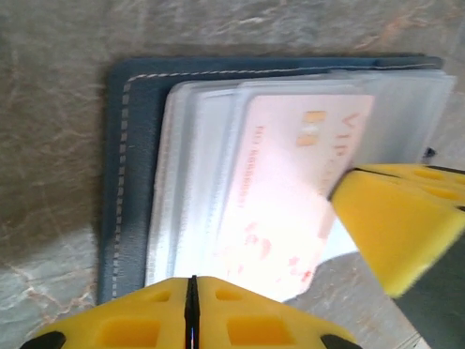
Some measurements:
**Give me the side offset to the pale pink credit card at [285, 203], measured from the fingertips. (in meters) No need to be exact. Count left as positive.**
-0.03

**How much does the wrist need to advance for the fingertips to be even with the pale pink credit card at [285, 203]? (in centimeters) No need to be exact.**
4

